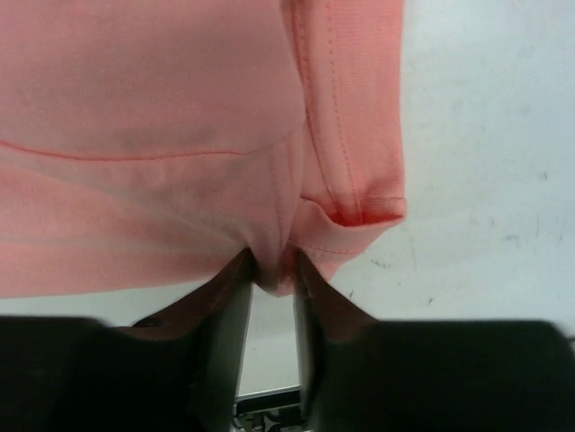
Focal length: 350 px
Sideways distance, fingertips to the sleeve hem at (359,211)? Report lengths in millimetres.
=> right by 33 mm
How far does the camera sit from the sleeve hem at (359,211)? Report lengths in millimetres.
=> 129 mm
